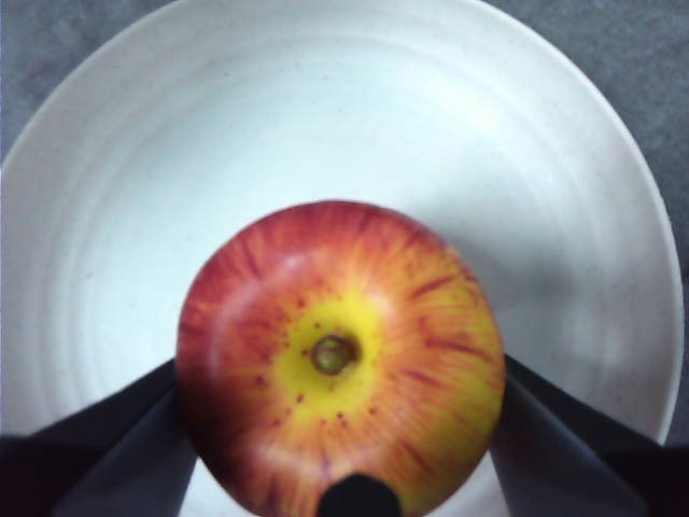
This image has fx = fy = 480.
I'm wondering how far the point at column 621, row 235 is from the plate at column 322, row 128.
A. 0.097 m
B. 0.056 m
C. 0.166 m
A
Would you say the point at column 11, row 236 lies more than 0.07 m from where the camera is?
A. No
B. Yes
B
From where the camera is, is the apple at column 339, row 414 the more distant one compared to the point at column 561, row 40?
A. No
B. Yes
A
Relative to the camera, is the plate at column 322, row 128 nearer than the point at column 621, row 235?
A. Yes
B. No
B
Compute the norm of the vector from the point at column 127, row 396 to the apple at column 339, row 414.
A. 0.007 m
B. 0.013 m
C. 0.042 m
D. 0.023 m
C
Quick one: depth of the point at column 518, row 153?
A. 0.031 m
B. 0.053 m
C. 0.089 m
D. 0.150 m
D
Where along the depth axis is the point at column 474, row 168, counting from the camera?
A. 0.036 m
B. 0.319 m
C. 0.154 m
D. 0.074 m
C
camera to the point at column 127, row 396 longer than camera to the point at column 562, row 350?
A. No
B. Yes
A
